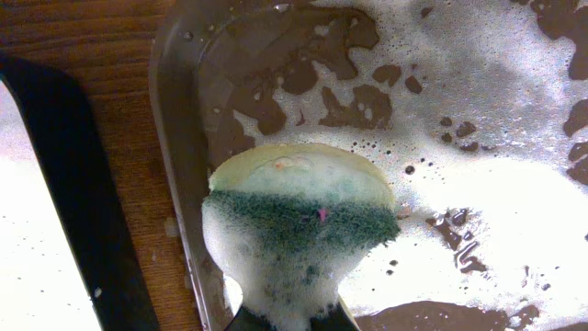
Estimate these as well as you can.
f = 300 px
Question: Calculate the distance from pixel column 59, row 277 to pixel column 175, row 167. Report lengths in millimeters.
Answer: Somewhere around 95 millimeters.

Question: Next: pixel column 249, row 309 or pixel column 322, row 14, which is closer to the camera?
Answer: Pixel column 249, row 309 sits closer.

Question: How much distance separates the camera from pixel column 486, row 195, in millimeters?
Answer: I'd say 142 millimeters.

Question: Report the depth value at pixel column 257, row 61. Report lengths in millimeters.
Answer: It's roughly 127 millimeters from the lens.

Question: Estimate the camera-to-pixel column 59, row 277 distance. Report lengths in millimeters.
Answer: Approximately 158 millimeters.

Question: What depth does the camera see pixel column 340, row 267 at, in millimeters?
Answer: The depth is 74 millimeters.

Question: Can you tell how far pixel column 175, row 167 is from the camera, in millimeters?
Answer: That's 137 millimeters.

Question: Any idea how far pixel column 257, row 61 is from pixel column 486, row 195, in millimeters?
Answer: Straight line: 124 millimeters.

